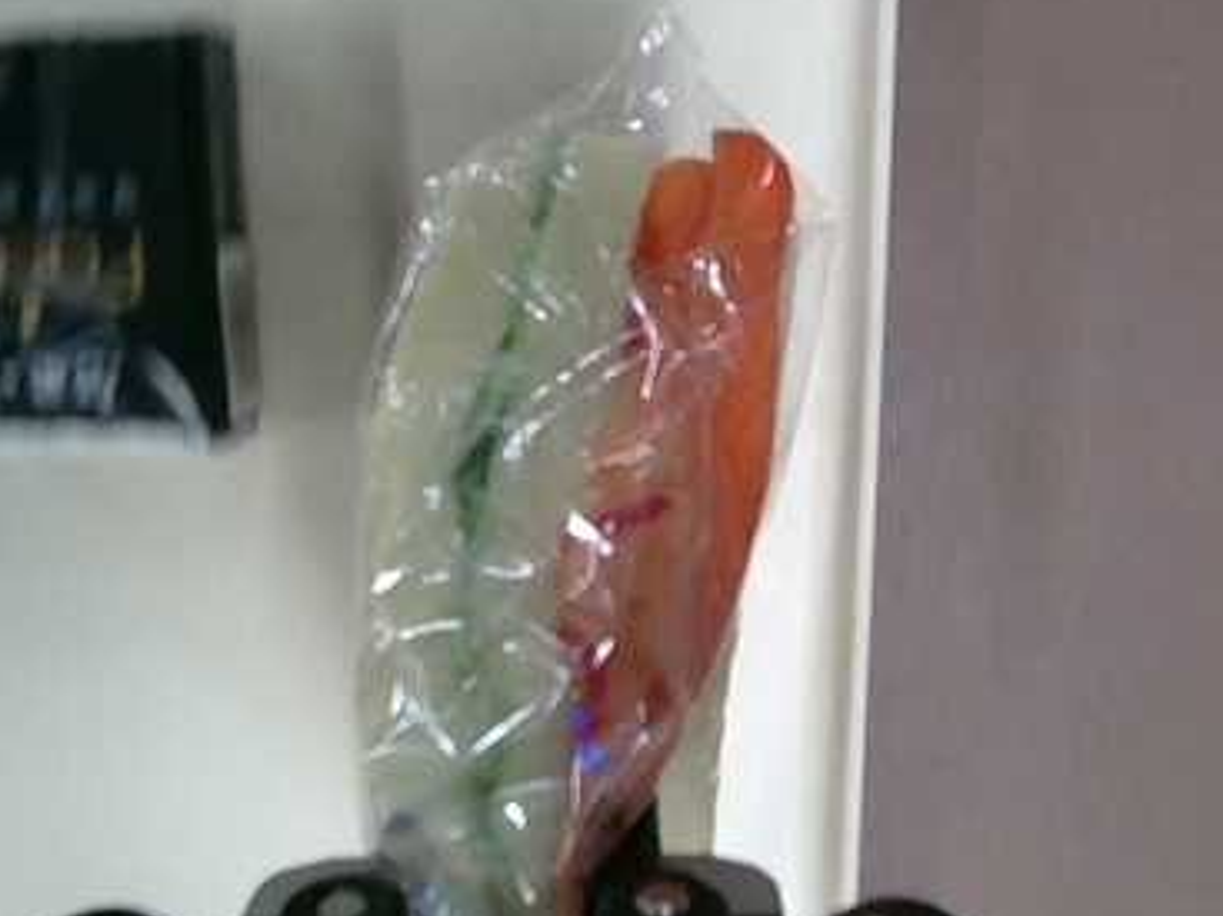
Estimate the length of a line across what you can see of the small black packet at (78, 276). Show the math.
True size ≈ 6.7 cm
Edges: (71, 33), (83, 429)
Apparent size = sqrt((83 - 71)^2 + (429 - 33)^2) = 396 px
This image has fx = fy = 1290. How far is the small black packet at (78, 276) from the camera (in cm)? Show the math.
Depth = focal length * true size / apparent size = 1290 * 6.7 / 396 = 21.8 cm
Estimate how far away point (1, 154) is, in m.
0.213
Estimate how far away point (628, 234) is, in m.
0.144
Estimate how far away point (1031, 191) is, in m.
0.244
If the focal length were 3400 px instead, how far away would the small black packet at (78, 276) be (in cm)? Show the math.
Depth = focal length * true size / apparent size = 3400 * 6.7 / 396 = 57.5 cm
